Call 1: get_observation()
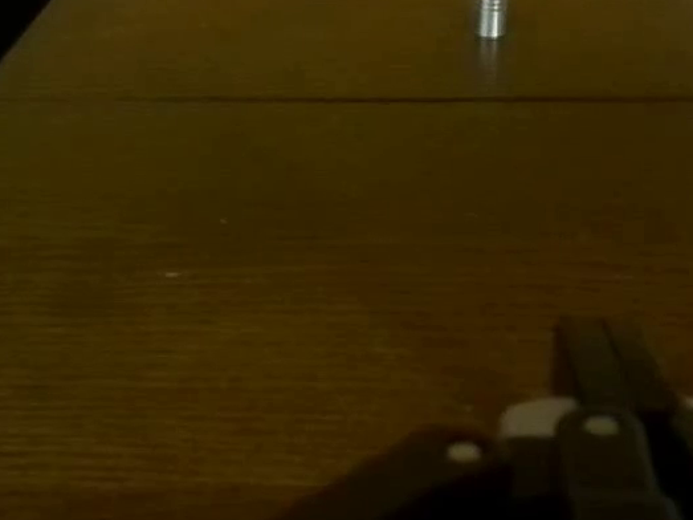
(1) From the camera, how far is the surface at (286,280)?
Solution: 23.8 centimetres
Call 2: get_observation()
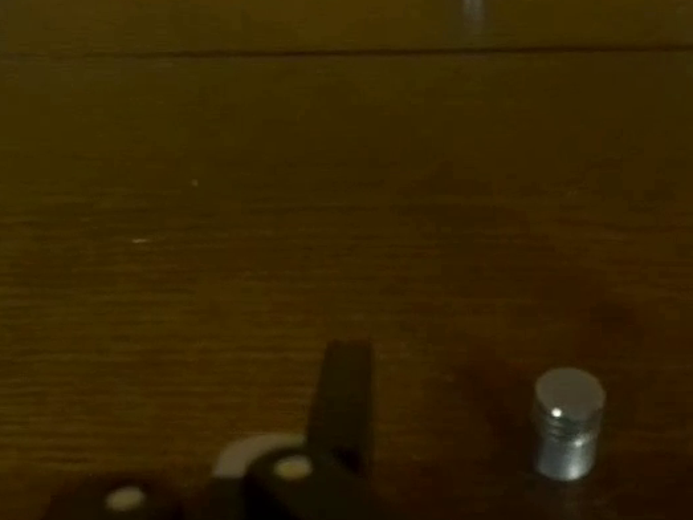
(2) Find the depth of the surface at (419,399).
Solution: 18.6 centimetres
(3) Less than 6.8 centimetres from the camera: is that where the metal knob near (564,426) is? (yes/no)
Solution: no
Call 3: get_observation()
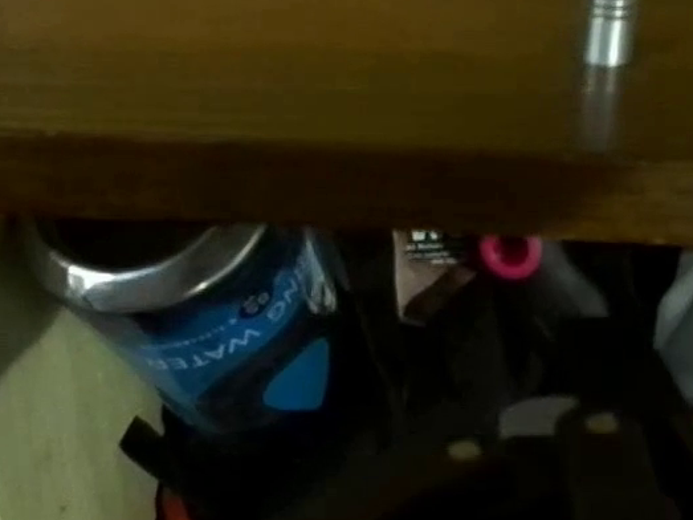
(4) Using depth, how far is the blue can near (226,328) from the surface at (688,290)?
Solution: 12.5 centimetres
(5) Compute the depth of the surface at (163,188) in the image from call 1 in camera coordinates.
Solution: 27.7 centimetres
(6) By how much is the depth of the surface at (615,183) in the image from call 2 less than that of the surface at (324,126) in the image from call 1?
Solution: 6.2 centimetres
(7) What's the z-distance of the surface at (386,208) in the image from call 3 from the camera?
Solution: 16.7 centimetres
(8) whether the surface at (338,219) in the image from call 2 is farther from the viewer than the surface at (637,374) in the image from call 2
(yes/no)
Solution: yes
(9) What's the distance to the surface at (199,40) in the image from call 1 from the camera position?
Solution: 36.5 centimetres
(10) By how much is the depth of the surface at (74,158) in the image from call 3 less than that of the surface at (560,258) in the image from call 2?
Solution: 4.9 centimetres
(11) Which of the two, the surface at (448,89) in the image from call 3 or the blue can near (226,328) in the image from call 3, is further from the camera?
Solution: the blue can near (226,328) in the image from call 3
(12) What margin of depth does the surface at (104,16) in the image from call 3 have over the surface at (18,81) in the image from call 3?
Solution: 4.8 centimetres
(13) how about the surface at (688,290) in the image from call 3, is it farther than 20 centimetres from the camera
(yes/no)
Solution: yes
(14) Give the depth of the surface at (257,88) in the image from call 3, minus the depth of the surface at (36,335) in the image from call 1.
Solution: -3.3 centimetres
